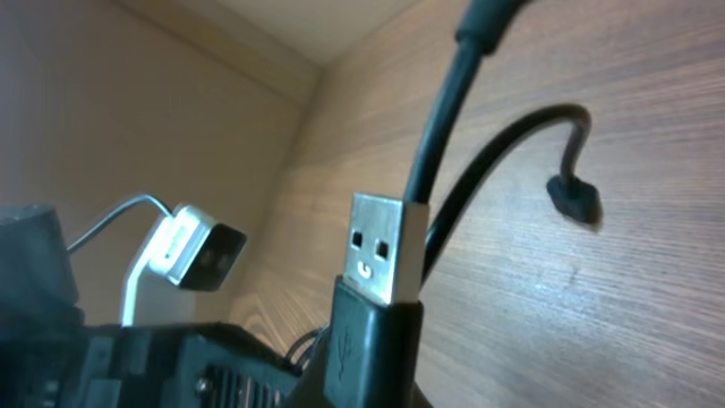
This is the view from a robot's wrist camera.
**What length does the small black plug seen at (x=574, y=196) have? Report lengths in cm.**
about 4.0 centimeters

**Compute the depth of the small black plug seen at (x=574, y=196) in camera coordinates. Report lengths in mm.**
about 254 millimeters

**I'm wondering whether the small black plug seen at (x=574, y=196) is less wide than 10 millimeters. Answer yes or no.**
no

